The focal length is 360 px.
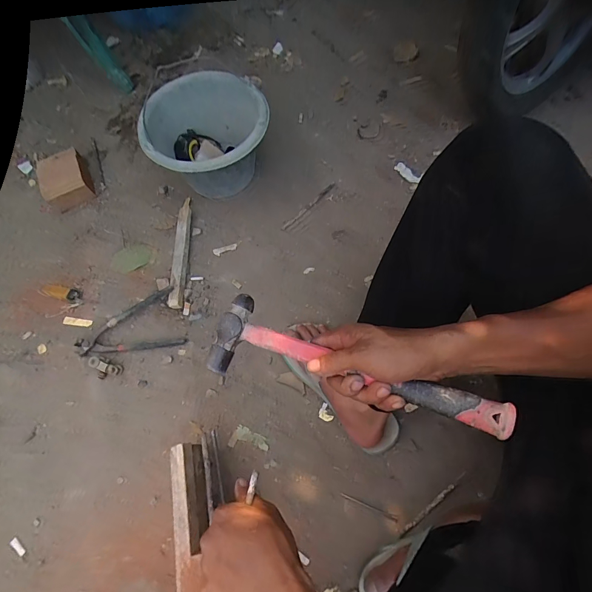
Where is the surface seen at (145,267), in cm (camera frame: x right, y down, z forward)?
(-32.3, -6.0, 76.3)

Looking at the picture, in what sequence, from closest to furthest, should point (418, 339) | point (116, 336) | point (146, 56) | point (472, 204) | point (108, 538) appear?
point (418, 339)
point (472, 204)
point (108, 538)
point (116, 336)
point (146, 56)

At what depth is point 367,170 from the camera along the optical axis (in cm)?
83.5

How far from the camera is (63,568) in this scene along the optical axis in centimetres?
57.7

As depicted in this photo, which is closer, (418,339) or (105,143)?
(418,339)

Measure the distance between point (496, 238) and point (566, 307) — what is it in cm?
12.8

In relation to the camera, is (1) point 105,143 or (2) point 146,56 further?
(2) point 146,56

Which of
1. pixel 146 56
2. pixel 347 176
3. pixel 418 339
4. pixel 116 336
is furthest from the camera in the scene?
pixel 146 56

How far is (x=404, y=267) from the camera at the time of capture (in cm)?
49.6

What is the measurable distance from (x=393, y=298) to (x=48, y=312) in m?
0.68

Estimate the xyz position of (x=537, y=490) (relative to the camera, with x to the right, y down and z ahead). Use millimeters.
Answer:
(229, 185, 338)

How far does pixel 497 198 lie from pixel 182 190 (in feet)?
2.15

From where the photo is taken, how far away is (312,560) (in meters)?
0.57

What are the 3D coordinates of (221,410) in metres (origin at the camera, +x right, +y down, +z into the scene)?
(-0.138, 0.212, 0.661)

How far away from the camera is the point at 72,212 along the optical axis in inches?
31.80

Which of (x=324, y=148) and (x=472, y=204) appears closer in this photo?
(x=472, y=204)

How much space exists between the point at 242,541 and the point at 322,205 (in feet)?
2.10

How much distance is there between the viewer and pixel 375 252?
0.76 m

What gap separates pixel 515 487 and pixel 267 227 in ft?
2.02

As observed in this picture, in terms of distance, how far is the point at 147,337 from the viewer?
713mm

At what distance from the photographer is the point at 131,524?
1.953 feet

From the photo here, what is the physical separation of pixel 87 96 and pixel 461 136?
0.94 metres

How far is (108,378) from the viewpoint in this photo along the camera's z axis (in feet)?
2.23
